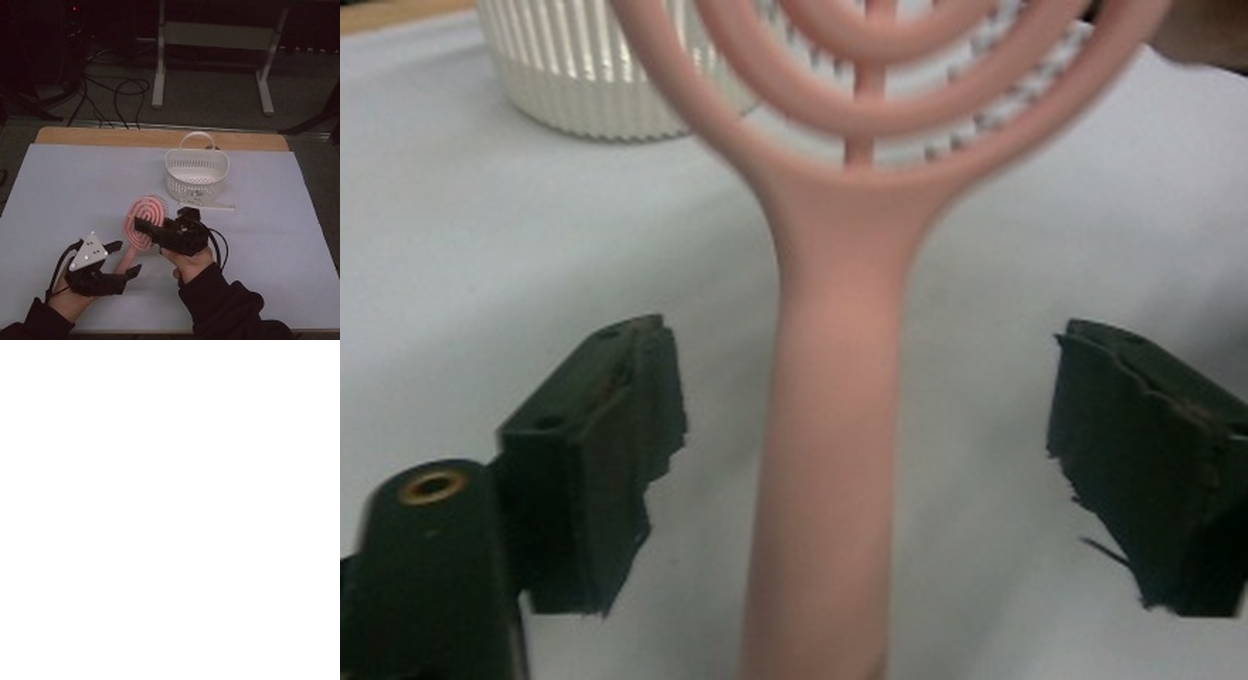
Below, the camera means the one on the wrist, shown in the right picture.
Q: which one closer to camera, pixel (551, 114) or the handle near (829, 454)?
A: the handle near (829, 454)
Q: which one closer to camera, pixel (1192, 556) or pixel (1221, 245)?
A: pixel (1192, 556)
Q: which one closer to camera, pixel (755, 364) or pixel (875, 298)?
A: pixel (875, 298)
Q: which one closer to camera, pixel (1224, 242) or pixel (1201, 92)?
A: pixel (1224, 242)
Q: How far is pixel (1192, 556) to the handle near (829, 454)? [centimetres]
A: 5.2 cm
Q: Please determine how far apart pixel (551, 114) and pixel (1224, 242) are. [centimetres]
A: 31.9 cm
